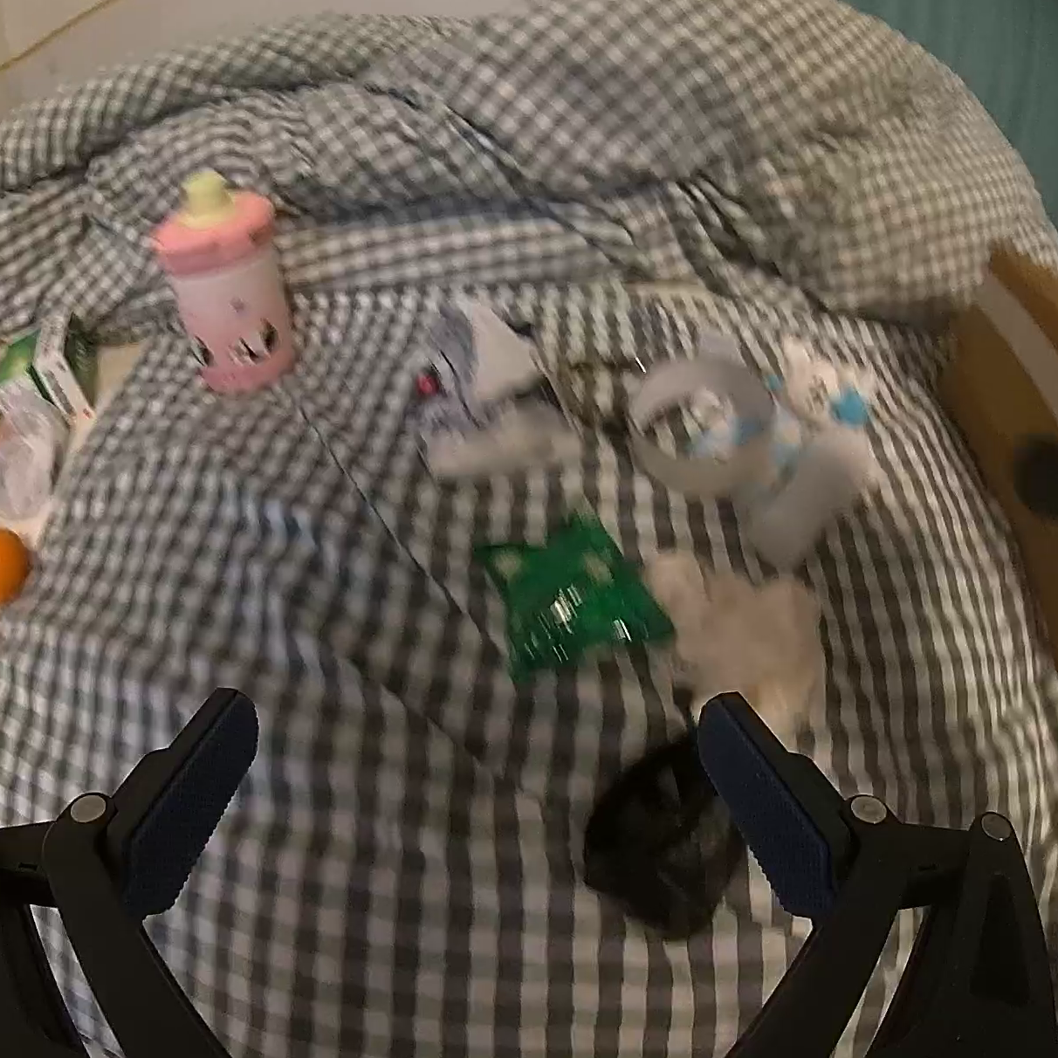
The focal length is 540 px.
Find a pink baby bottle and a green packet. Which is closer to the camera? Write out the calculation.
Pink baby bottle: pixel (217, 253), depth ≈ 26.7 cm
Green packet: pixel (572, 596), depth ≈ 21.4 cm
Depths: 21.4 < 26.7
Closer to the camera: green packet
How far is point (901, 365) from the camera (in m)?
0.33
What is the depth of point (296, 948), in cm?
15.0
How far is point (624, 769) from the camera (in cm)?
19.1
